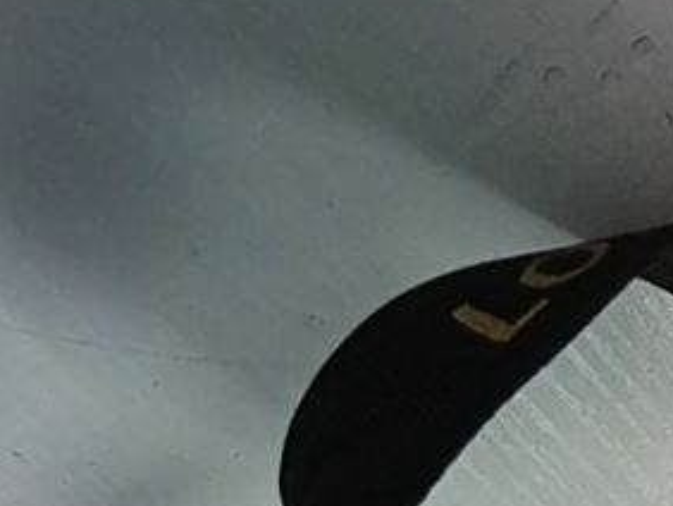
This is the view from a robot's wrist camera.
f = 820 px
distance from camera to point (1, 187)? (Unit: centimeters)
10.8 cm
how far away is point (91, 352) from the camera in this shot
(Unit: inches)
4.8 in
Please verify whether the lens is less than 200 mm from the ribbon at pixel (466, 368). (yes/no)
yes
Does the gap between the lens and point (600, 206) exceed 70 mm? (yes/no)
yes
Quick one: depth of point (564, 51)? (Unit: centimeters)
8.3 cm
